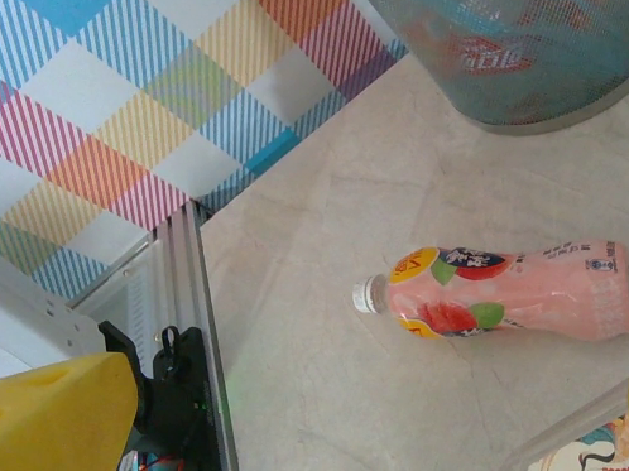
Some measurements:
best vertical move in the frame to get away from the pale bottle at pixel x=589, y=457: up
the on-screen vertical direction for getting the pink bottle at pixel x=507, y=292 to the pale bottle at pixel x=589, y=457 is down
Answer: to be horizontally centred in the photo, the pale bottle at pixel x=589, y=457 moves left.
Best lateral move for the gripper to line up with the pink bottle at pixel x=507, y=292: right.
